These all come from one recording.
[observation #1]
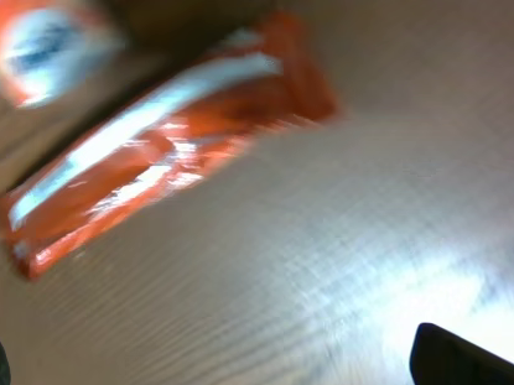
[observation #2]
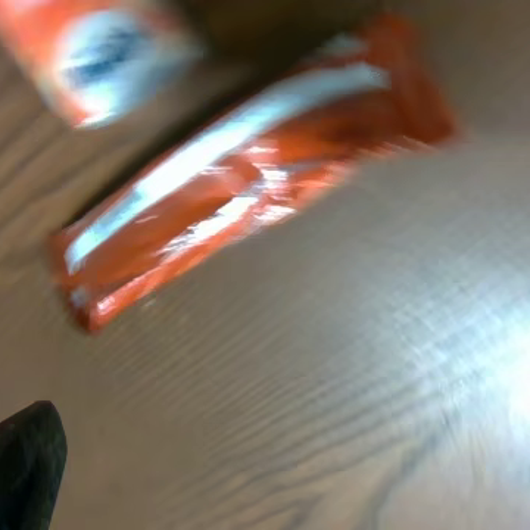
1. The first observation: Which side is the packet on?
Left.
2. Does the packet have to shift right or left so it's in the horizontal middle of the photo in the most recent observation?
Right.
